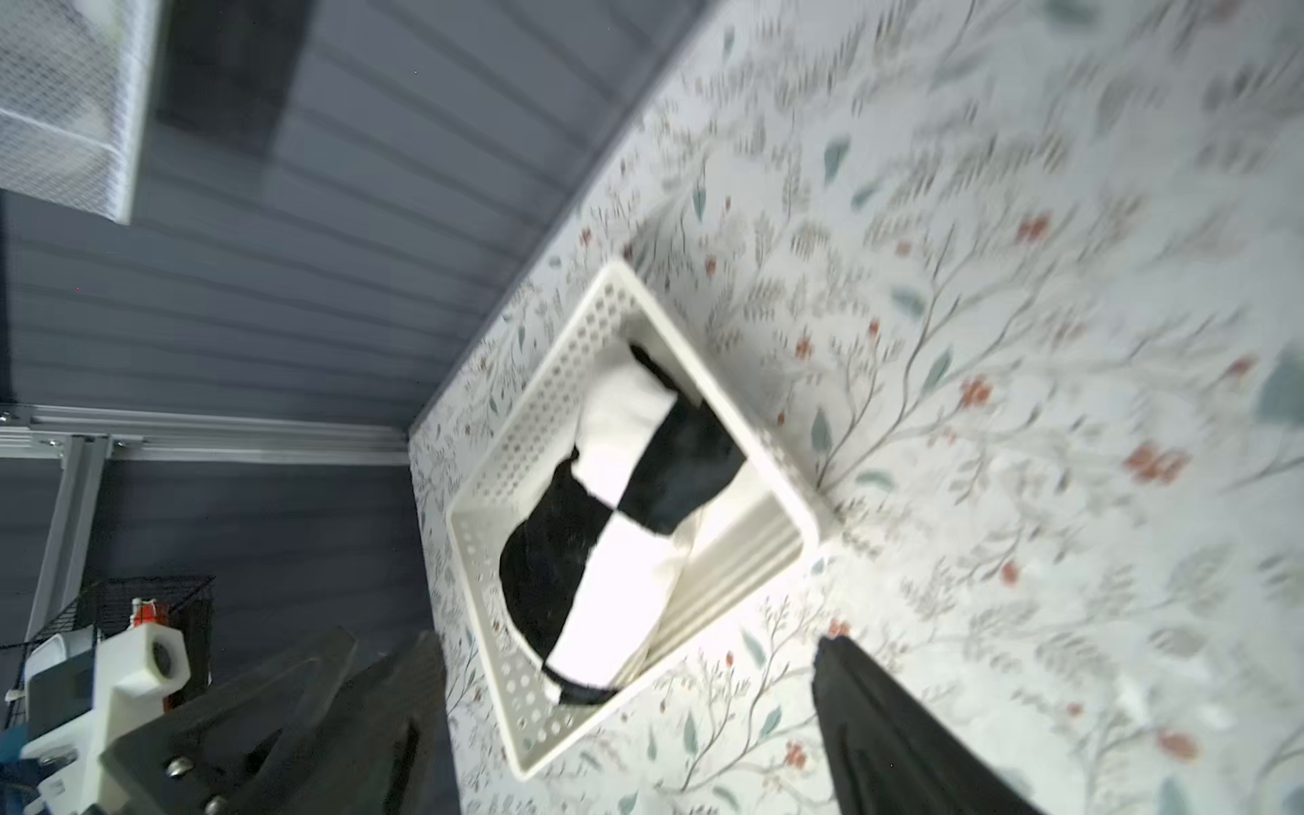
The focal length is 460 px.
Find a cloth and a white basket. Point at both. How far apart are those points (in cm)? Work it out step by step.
Cloth: pixel (595, 555), depth: about 31.8 cm
White basket: pixel (771, 538), depth: about 35.1 cm
Difference in the image plane: about 13.3 cm
Depth difference = 35.1 - 31.8 = 3.3 cm
Total distance = sqrt(difference in the image plane^2 + depth difference^2) = sqrt(13.3^2 + 3.3^2) = 13.7 cm
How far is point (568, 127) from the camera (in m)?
0.49
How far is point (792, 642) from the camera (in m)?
0.33
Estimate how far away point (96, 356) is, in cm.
53.1
